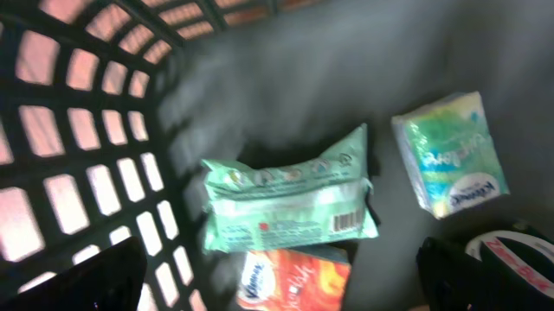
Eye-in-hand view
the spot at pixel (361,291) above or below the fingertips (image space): below
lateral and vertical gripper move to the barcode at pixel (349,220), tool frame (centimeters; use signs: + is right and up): 4.8, -5.1
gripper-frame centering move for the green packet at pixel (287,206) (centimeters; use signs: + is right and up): 0.7, -3.8
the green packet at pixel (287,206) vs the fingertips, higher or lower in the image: higher
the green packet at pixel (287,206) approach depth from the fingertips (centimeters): 7.9
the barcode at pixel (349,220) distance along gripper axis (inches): 3.2
